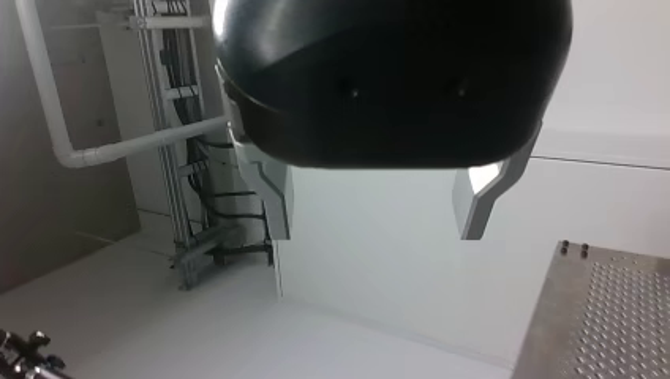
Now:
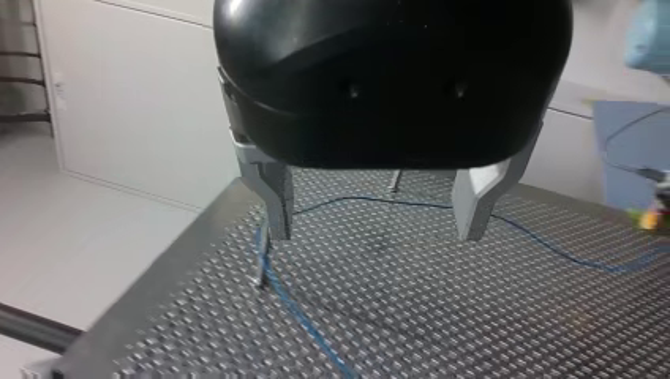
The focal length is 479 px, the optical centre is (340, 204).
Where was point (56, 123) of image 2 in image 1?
[276, 255]
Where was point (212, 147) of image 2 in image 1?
[428, 267]
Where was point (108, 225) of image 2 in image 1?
[326, 354]
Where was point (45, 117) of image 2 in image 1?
[263, 247]
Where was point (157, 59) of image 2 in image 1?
[372, 183]
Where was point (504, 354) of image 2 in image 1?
out of view
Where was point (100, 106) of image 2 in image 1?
[317, 234]
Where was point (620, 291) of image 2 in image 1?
out of view
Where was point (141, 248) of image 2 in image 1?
out of view
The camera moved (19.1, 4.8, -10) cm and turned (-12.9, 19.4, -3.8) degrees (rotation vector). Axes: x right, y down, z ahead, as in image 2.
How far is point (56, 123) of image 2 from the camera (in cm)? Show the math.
In image 1: (276, 255)
Lens distortion: small
Corrected for the turn = (276, 255) rotated by (12.9, -19.4, 3.8) degrees = (95, 135)
Parallax in x = 95 − 56 = 39 px
Pixels from centre = 95 − 340 = -245 px
Depth = (focal length × move right − pixels from centre × move ahead) / parallax = (479 × 19.1 − (-245) × (-10)) / 39 = (9148.9 − 2450) / 39 = 6698.9 / 39 = 171.8 cm
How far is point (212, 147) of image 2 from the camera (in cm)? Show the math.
In image 1: (428, 267)
Lens distortion: small
Corrected for the turn = (428, 267) rotated by (12.9, -19.4, 3.8) degrees = (263, 158)
Parallax in x = 263 − 212 = 51 px
Pixels from centre = 263 − 340 = -77 px
Depth = (focal length × move right − pixels from centre × move ahead) / parallax = (479 × 19.1 − (-77) × (-10)) / 51 = (9148.9 − 770) / 51 = 8378.9 / 51 = 164.3 cm
